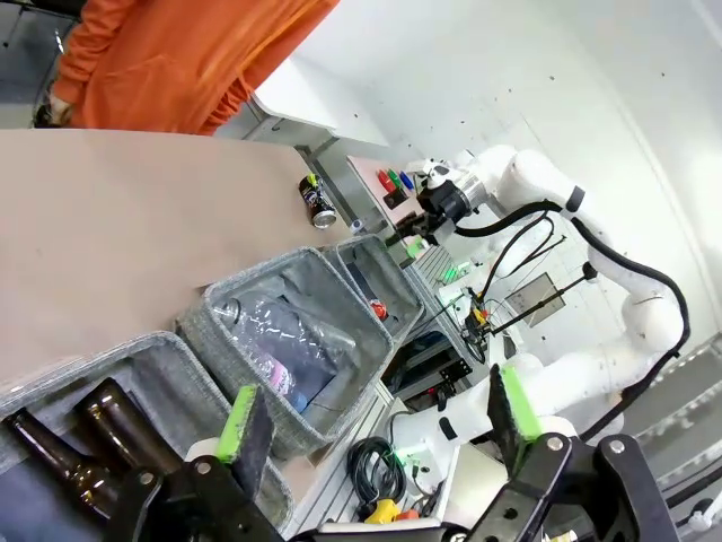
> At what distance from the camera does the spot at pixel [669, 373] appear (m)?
2.41 m.
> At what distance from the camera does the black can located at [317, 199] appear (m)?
0.93 m.
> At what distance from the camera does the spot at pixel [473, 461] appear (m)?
1.06 m.
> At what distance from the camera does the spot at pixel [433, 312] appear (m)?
1.93 m.
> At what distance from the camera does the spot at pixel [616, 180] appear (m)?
2.37 m.
